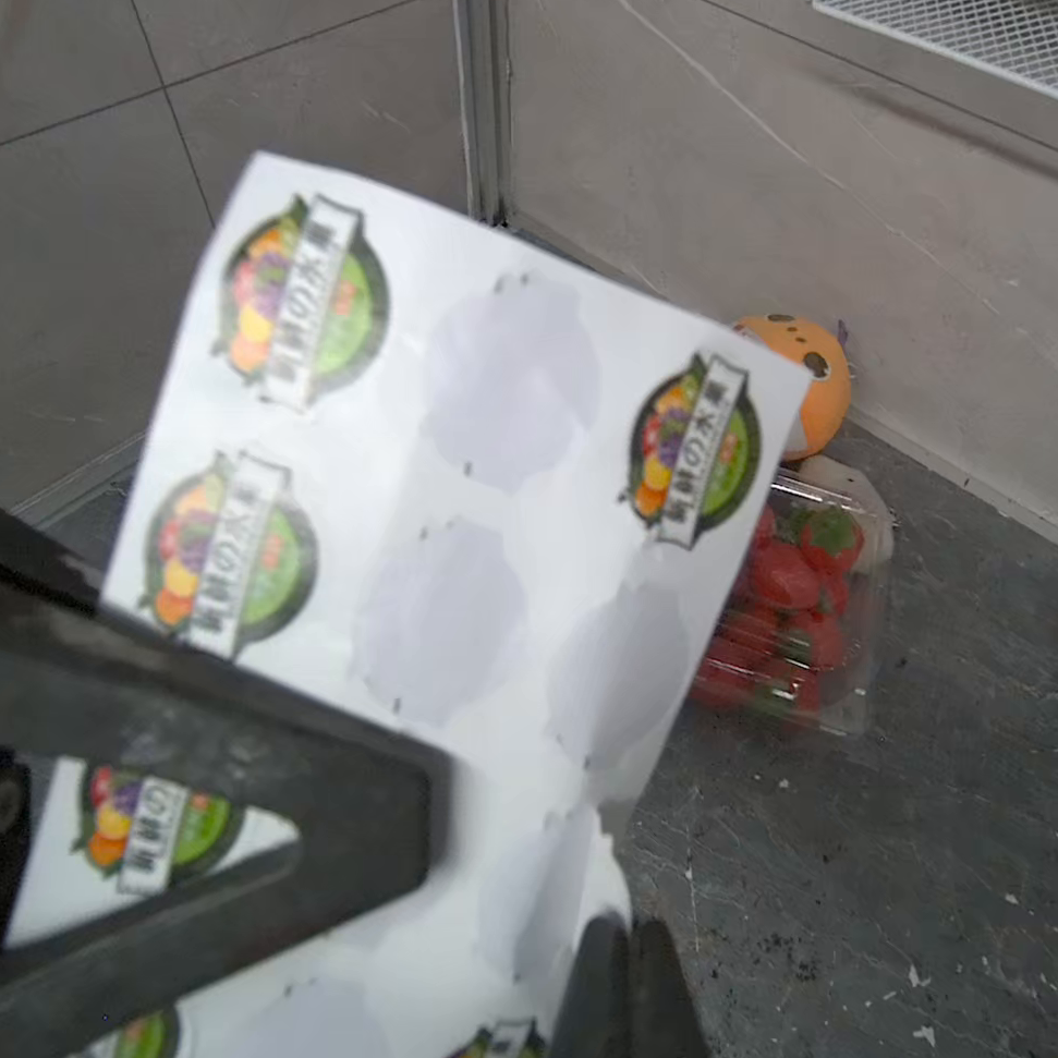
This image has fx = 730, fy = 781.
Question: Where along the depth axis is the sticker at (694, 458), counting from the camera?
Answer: Looks like 9.0cm.

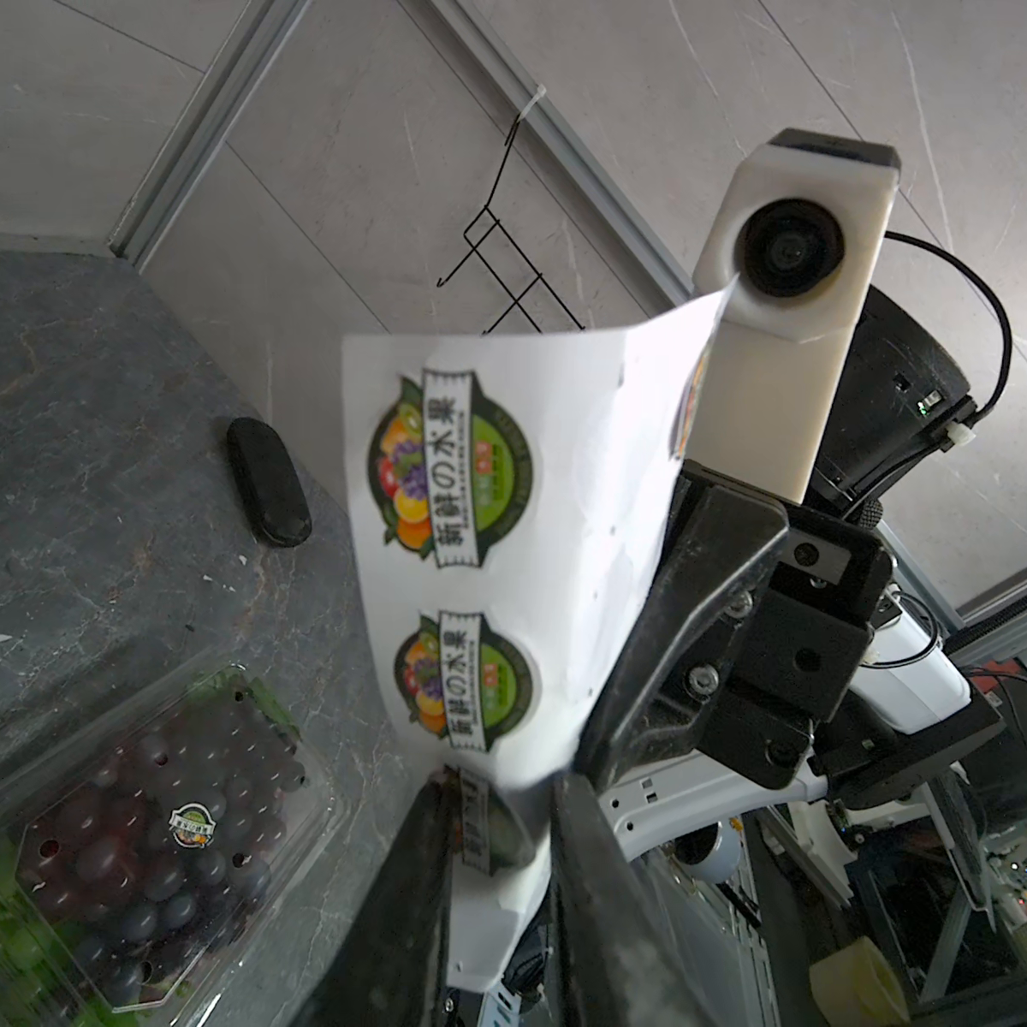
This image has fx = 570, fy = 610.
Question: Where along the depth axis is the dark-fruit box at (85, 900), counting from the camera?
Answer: Looks like 28.8cm.

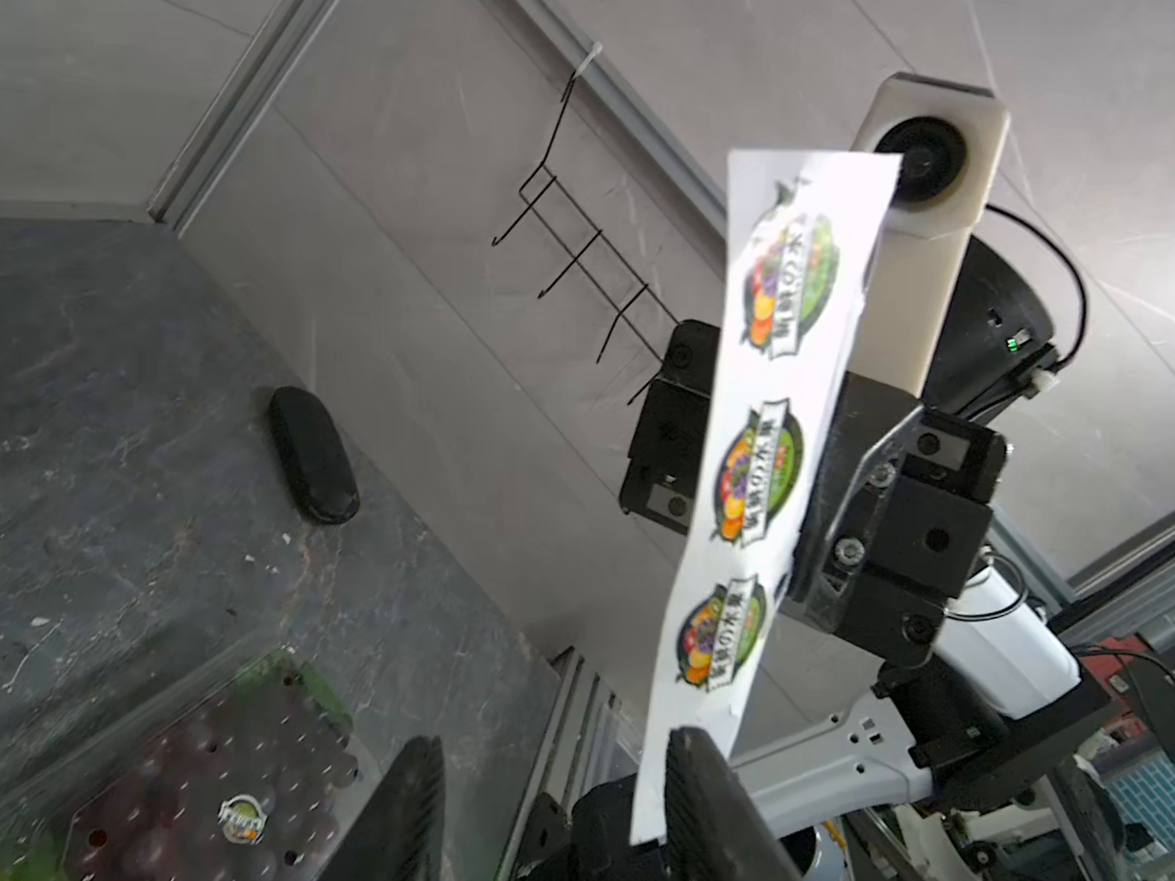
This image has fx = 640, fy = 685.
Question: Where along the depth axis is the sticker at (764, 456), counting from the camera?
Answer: Looks like 9.5cm.

